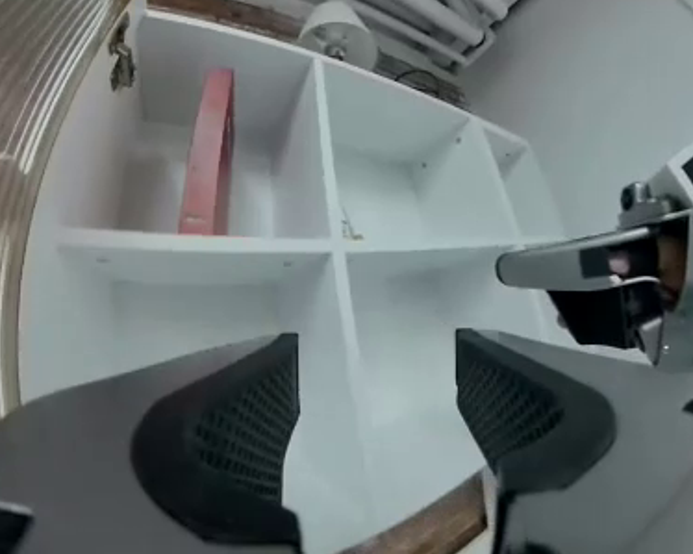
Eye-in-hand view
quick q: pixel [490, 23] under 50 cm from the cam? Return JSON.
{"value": false}
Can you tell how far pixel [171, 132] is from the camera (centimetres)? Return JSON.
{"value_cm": 45.4}
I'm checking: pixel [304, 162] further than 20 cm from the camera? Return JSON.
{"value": true}
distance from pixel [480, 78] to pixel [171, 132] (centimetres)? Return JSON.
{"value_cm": 138.4}
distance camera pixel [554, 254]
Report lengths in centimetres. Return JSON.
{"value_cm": 14.6}
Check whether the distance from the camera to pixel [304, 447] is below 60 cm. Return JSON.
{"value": true}
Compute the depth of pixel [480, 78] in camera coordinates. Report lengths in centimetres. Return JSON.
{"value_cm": 106.1}
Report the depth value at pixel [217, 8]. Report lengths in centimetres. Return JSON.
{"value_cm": 59.8}
